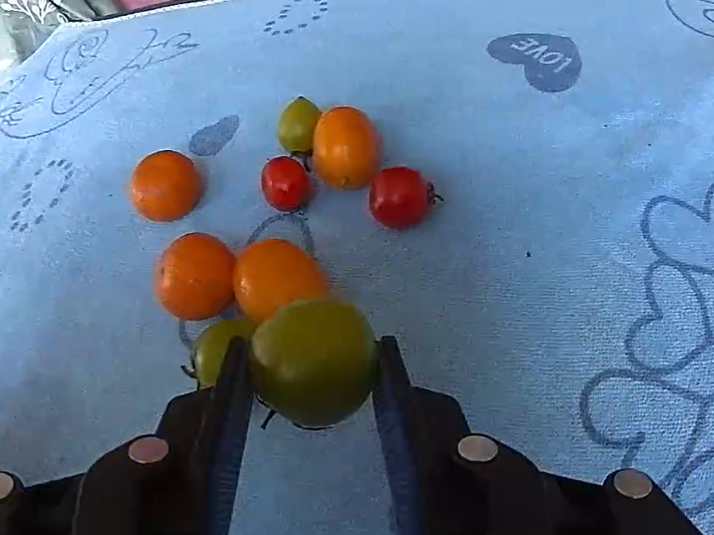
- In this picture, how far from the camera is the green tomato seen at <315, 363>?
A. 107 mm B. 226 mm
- A
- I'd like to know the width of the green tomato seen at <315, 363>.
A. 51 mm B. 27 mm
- B
